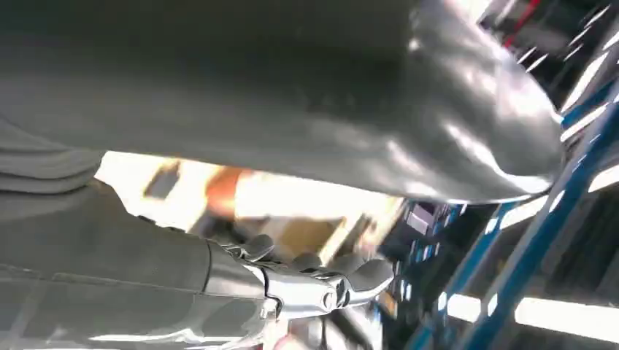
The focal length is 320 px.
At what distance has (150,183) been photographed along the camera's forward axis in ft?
1.773

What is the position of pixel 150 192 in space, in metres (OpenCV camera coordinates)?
(-0.274, 0.025, 0.538)

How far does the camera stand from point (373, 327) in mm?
1933

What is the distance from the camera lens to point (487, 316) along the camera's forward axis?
3.440 meters

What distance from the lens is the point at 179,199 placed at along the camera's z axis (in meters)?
0.631

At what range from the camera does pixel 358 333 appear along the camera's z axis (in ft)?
6.111

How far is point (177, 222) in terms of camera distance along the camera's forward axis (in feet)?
2.190

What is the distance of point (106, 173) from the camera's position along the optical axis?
0.460 metres

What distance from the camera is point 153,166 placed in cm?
53.0

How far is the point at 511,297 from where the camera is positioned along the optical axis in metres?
3.439
